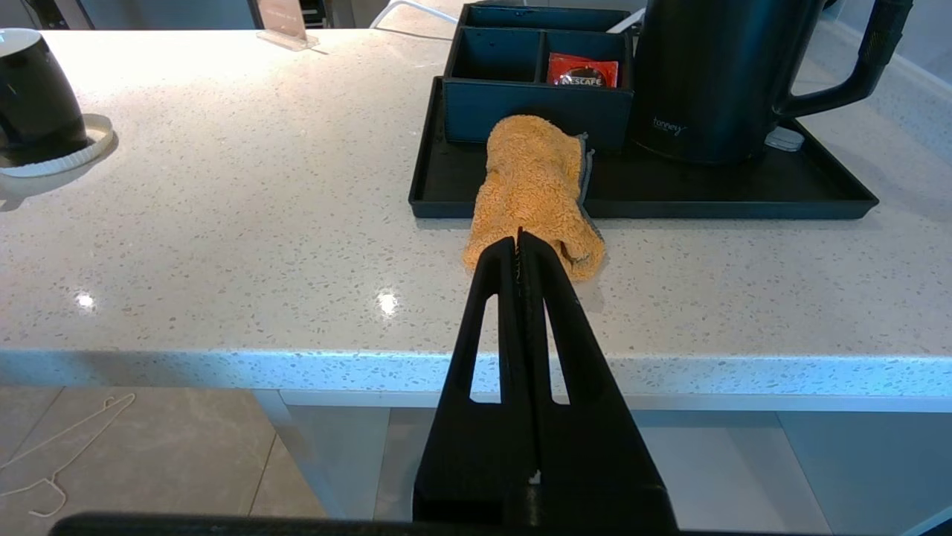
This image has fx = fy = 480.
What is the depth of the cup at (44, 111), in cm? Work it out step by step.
Actual span ≈ 9.8 cm
Endpoints: (44, 41), (44, 159)
Span in the image = 159 - 41 = 118 px
Distance = focal length × actual span / span in the image = 480 × 9.8 / 118 = 39.9 cm
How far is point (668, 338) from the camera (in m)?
0.276
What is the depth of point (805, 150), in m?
0.414
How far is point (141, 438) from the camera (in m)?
1.114
